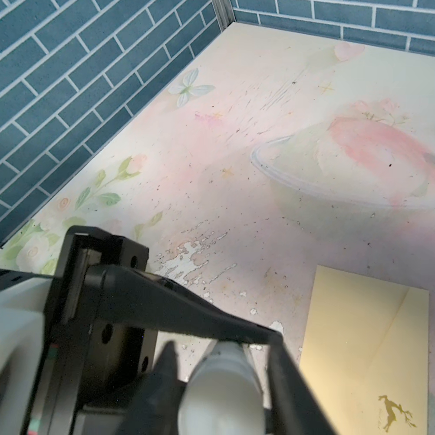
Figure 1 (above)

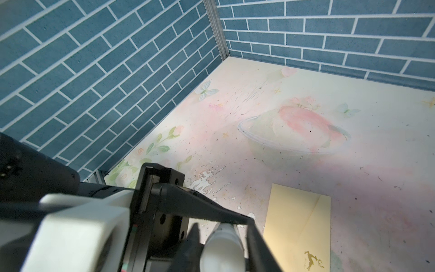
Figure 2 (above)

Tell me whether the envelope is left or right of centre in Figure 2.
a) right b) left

a)

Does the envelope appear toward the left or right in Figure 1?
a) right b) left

a)

